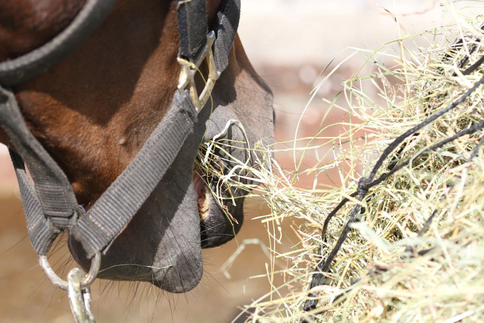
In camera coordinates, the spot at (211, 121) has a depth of 60.5 cm.
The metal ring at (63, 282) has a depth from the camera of 50.8 cm.
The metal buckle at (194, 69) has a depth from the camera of 54.3 cm.
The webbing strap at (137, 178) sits 51.7 cm from the camera.
